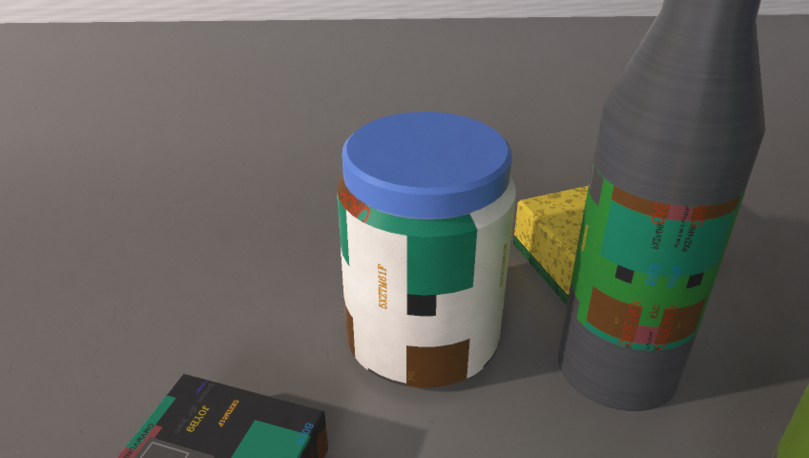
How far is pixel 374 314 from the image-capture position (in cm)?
30.5

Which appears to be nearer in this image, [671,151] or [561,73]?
[671,151]

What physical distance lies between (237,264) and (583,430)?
0.22m

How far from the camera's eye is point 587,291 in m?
0.30

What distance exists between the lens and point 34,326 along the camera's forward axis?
14.36 inches

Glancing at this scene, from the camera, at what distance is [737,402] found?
1.056 feet

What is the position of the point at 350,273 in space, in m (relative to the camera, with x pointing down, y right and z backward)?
(0.020, -0.025, -0.307)

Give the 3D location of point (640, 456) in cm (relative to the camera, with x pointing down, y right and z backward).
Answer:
(10.0, 10.4, -29.7)

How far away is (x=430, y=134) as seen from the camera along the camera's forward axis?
0.30 m

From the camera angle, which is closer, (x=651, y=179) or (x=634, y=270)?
(x=651, y=179)

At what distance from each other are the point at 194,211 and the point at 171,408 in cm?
20.0

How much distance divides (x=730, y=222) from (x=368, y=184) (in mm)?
144

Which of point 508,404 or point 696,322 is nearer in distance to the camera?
point 696,322

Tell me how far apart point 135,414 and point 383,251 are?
5.71 inches

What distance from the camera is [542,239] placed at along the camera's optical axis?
1.275 ft

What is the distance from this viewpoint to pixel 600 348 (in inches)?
11.98

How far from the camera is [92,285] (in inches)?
15.49

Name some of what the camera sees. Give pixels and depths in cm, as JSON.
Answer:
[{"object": "jar", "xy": [425, 245], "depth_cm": 27.4}]
